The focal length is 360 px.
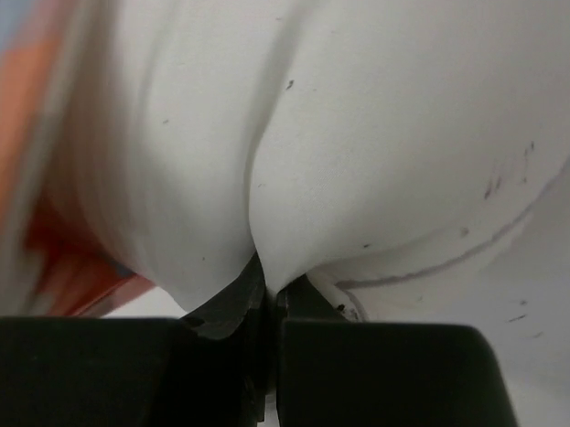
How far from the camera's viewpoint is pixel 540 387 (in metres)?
0.230

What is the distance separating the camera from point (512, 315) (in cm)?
24.1

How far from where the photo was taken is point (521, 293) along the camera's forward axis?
23.8 centimetres

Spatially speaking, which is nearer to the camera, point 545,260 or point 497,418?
point 497,418

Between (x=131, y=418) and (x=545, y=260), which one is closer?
(x=131, y=418)

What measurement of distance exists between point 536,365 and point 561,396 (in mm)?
21

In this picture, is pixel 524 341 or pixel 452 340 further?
pixel 524 341

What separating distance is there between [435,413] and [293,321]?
0.55 inches

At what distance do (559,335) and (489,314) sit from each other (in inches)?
1.58

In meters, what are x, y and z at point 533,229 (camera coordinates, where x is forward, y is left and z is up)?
(0.234, -0.166, -0.010)

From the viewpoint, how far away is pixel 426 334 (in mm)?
33

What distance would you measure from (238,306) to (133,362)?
55 millimetres

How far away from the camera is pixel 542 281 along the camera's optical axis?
0.232 metres

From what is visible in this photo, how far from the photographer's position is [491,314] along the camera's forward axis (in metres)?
0.248

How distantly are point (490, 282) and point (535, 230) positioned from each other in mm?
46

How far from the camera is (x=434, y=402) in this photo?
1.12 inches

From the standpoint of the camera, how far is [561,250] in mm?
226

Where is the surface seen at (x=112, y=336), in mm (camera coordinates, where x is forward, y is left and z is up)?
(33, 16, -11)

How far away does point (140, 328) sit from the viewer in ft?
0.110

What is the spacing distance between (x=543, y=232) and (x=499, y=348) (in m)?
0.085

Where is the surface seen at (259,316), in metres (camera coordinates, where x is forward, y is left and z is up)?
(0.078, 0.006, -0.022)
